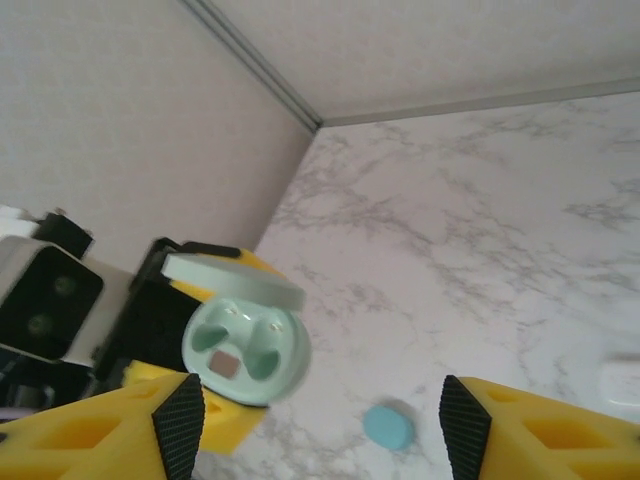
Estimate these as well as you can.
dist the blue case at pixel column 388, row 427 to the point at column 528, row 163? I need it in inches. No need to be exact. around 15 in
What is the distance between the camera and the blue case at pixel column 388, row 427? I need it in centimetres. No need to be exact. around 44 cm
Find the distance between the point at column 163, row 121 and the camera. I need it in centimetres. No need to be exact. around 73 cm
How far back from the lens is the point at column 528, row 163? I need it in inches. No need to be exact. around 20 in
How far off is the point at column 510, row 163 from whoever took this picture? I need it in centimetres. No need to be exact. around 54 cm
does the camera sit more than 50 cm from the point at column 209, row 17 yep
